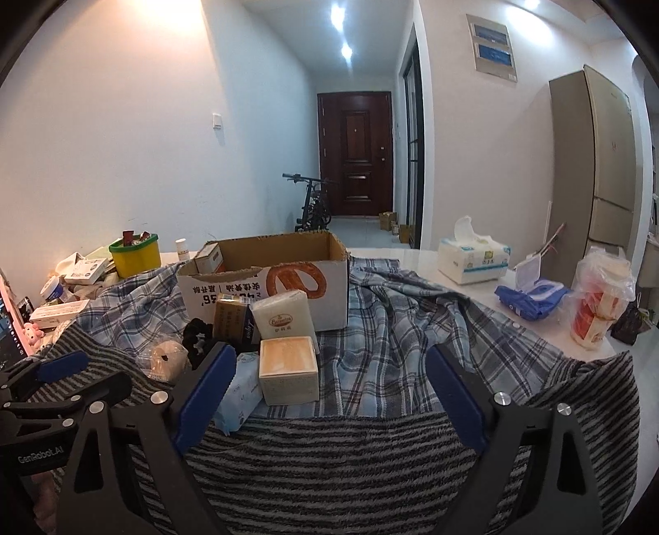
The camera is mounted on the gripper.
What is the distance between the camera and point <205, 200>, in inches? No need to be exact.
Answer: 49
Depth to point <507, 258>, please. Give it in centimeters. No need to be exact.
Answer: 42
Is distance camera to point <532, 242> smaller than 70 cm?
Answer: No.
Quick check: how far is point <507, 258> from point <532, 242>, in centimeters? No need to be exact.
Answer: 147
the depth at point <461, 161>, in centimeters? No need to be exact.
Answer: 128
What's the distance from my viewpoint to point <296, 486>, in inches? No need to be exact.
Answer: 5
